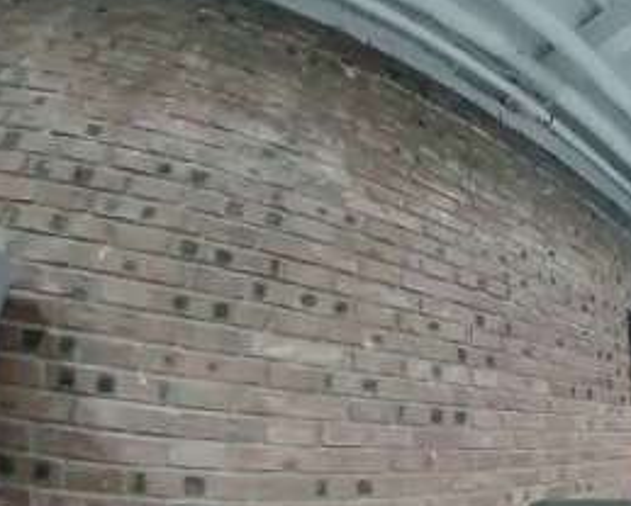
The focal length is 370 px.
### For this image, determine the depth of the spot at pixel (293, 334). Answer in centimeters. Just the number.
81.3

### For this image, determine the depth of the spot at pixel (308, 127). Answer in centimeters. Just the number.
105.5

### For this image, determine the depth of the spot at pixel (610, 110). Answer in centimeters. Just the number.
125.7

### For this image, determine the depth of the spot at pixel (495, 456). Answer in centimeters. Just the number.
83.1

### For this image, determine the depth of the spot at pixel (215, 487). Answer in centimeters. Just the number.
63.8

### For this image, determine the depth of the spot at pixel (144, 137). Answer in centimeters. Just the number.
89.5

